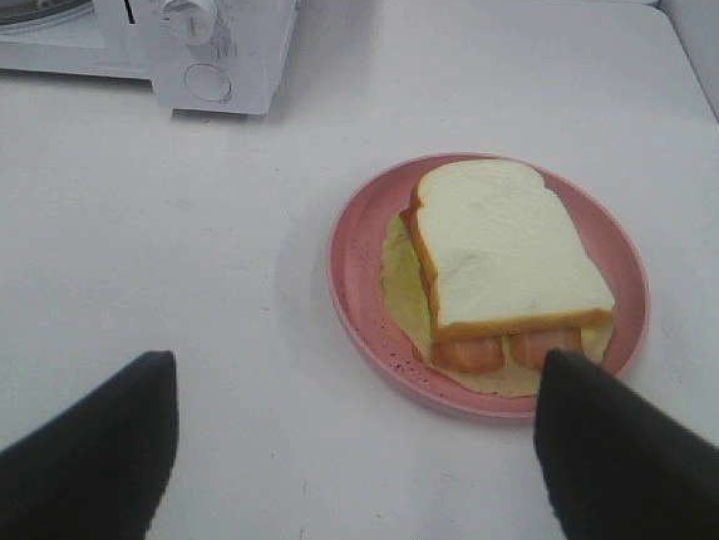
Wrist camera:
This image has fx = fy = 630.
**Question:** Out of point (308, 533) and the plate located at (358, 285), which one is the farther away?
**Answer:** the plate located at (358, 285)

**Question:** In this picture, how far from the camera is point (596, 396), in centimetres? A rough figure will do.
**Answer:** 10 centimetres

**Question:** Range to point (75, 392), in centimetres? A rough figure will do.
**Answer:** 38 centimetres

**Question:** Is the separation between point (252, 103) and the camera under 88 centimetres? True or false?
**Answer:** true

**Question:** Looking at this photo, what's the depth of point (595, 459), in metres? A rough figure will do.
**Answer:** 0.10 metres

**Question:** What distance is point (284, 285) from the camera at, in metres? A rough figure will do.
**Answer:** 0.43 metres

